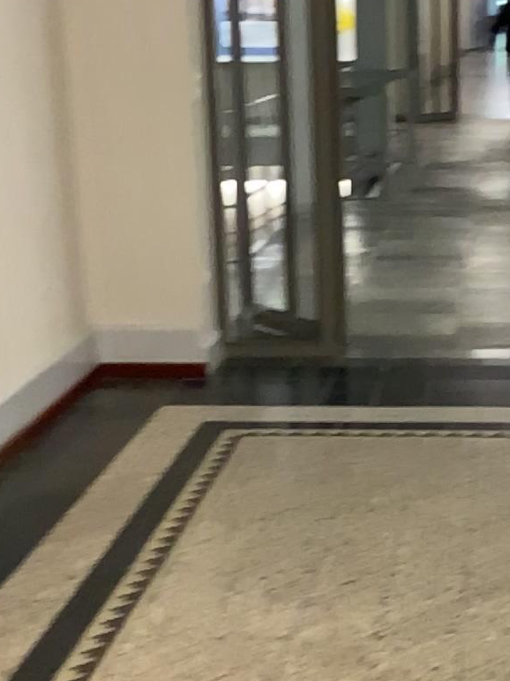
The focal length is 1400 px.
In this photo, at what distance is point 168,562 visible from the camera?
3.83 metres

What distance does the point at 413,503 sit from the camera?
13.7ft

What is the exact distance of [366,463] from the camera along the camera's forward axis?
4.57m

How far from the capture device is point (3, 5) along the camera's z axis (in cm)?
508

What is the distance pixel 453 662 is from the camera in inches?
124

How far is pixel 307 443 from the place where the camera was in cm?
481
